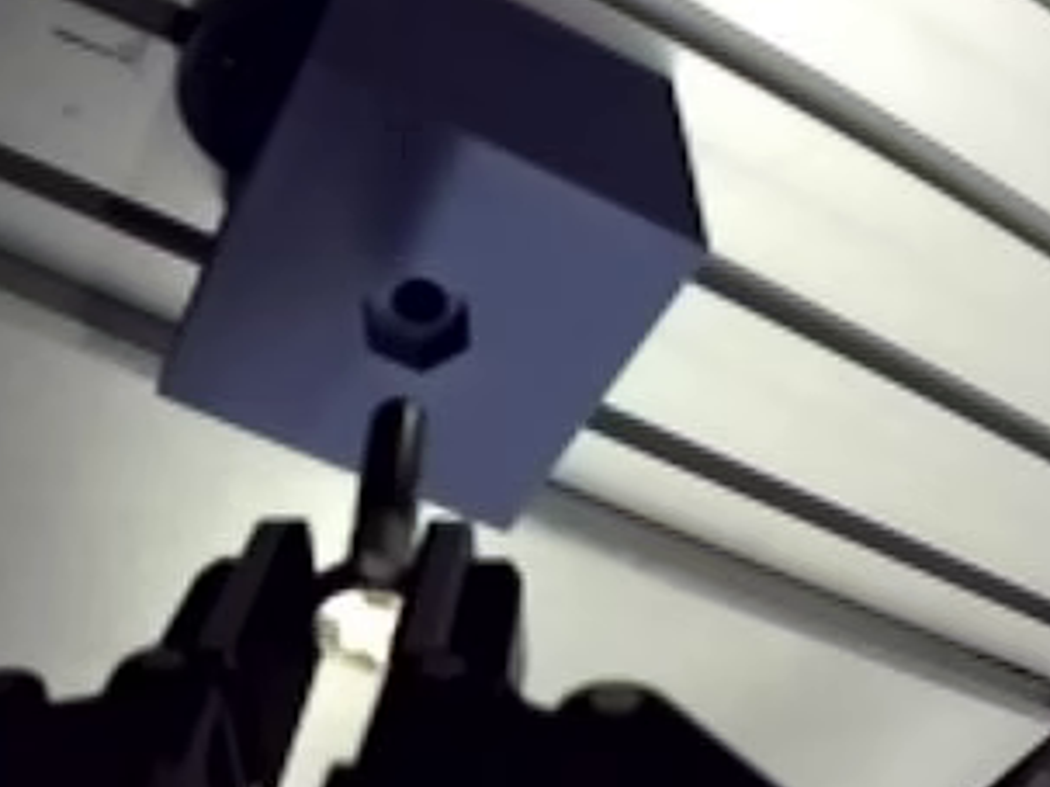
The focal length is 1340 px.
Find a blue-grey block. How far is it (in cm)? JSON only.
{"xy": [441, 140], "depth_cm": 20.7}
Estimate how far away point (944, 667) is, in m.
0.391
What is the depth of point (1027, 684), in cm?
40.5
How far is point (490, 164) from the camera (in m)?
0.211
